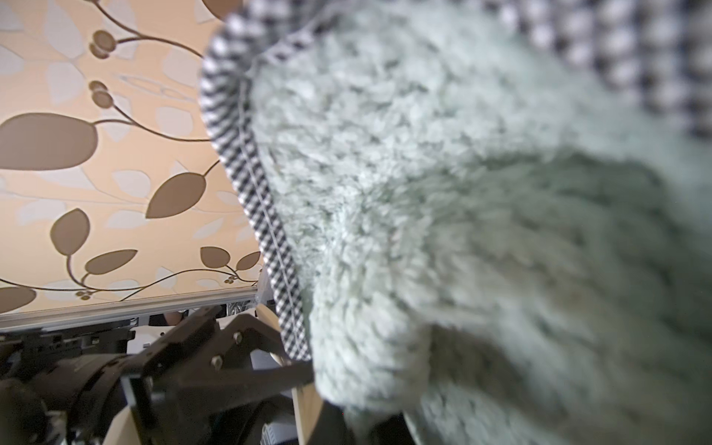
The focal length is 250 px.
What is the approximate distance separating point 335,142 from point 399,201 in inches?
0.91

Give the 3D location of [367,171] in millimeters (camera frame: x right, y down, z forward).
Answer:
(2, -13, 70)

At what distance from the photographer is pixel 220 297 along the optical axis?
2.705ft

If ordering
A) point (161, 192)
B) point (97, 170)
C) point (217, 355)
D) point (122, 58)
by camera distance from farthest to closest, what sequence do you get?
point (161, 192) → point (97, 170) → point (122, 58) → point (217, 355)

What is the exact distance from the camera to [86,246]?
1.852 feet

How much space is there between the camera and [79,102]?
1.439 ft

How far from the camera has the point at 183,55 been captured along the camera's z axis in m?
0.473

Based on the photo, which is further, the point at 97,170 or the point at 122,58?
the point at 97,170

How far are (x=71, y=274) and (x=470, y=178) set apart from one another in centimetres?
88.5

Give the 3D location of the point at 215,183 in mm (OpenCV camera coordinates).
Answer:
(-365, -84, 633)

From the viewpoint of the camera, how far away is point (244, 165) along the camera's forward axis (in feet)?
0.244

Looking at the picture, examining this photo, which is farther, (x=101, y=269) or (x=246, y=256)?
(x=246, y=256)

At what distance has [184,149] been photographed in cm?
55.6

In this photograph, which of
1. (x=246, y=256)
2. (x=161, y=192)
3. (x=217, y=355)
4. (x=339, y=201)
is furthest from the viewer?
(x=246, y=256)

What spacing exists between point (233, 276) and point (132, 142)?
1.501 ft

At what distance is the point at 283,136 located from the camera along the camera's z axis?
68 mm

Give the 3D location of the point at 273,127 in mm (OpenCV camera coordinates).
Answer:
(-23, -23, 67)

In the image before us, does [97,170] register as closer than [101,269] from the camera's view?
Yes

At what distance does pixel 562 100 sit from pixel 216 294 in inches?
37.75

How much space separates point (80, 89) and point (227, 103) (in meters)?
0.611

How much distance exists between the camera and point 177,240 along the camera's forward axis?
2.177ft

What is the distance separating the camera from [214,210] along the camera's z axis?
0.670m

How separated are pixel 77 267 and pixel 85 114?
13.78 inches
